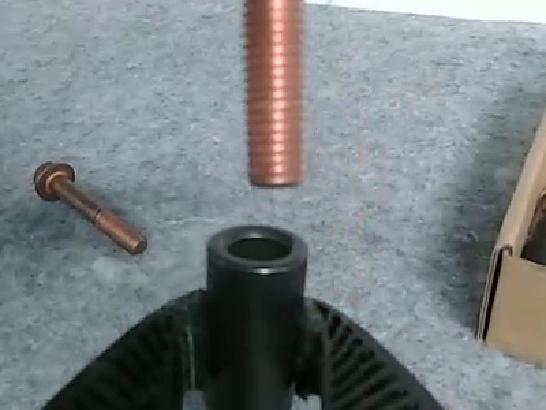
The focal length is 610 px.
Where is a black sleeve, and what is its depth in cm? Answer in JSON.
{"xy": [254, 336], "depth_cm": 11.3}
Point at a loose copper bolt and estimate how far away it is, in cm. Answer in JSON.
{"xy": [89, 208], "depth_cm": 27.9}
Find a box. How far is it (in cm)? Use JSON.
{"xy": [543, 308], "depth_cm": 19.3}
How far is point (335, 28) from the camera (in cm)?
42.4
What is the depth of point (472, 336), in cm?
22.2
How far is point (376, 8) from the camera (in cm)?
45.1
